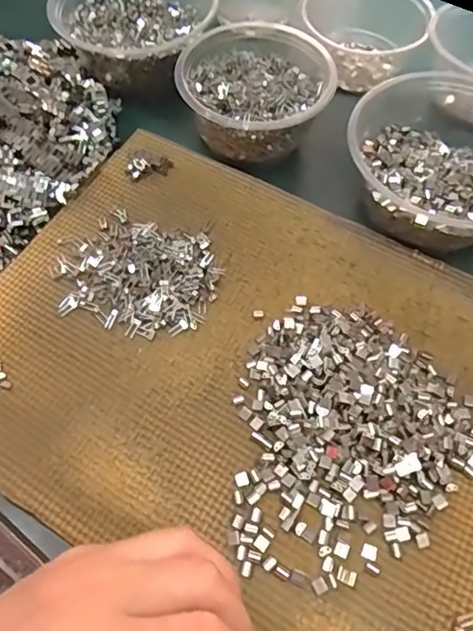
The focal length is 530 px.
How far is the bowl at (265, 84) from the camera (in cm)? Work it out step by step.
Edges: (174, 84), (337, 84)
Real span ≈ 12.6 cm
Apparent span = 337 − 174 = 163 px
Distance = focal length × real span ÷ apparent span = 530 × 12.6 ÷ 163 = 41.0 cm
